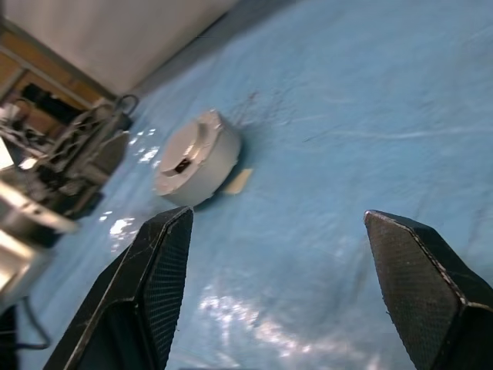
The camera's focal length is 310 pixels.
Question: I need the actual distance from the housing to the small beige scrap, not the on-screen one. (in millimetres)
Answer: 41 millimetres

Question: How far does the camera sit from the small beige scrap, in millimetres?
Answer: 260 millimetres

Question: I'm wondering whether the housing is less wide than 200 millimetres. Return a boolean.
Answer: true

